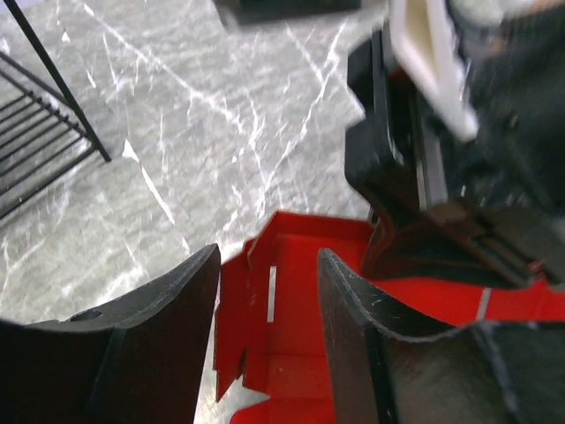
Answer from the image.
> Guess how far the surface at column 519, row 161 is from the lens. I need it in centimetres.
8.5
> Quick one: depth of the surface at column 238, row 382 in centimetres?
20.2
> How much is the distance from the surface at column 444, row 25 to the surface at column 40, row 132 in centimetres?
32.8
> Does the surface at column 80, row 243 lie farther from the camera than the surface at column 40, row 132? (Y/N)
N
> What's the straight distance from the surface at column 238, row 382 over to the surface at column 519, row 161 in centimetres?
18.3
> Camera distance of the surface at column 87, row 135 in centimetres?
28.2
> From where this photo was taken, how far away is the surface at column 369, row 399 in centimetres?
6.6
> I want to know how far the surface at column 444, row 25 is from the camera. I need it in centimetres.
9.4
